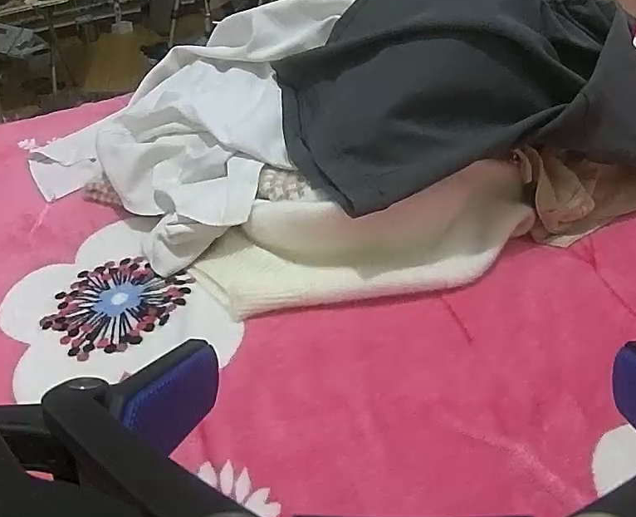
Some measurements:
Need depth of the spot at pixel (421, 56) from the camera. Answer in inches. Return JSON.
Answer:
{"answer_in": 18.7}
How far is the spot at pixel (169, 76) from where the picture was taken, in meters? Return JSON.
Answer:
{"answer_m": 0.745}
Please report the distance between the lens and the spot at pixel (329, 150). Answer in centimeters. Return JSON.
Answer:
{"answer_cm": 49.3}
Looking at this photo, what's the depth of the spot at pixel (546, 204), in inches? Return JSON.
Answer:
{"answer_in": 20.4}
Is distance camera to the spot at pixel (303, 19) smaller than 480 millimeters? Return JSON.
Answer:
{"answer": false}
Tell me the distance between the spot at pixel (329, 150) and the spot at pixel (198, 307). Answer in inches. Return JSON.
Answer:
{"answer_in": 6.4}
